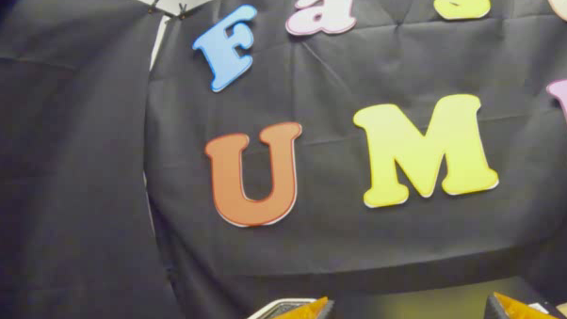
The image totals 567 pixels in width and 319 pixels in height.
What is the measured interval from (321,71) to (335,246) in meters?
0.60

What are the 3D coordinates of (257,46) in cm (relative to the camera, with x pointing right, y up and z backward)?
(-13.1, 47.2, -109.2)

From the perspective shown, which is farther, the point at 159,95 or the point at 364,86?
the point at 159,95

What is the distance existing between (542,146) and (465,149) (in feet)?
0.70

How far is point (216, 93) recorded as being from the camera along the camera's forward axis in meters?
1.10

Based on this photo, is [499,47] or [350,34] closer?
[499,47]

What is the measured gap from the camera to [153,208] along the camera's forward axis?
1.02 meters

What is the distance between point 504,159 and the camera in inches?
24.69

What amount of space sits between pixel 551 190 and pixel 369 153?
49.1 cm

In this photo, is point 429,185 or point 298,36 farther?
point 298,36

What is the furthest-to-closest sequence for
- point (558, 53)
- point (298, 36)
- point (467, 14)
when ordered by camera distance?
point (298, 36) → point (467, 14) → point (558, 53)

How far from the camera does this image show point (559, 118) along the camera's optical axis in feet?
1.88

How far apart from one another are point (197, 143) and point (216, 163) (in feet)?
0.43

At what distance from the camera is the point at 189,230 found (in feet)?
3.09

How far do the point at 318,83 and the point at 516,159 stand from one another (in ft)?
2.06

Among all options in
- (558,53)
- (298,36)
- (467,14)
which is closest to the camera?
(558,53)

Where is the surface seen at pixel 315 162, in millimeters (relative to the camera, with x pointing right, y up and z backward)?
(86, -9, -844)

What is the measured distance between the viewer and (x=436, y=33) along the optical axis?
32.54 inches

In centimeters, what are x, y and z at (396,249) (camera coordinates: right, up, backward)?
(25.8, -24.8, -67.0)

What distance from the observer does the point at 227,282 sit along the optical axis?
0.85 meters

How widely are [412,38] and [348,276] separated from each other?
2.721 ft

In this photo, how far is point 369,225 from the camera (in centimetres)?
72.2

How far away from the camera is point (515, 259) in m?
0.54
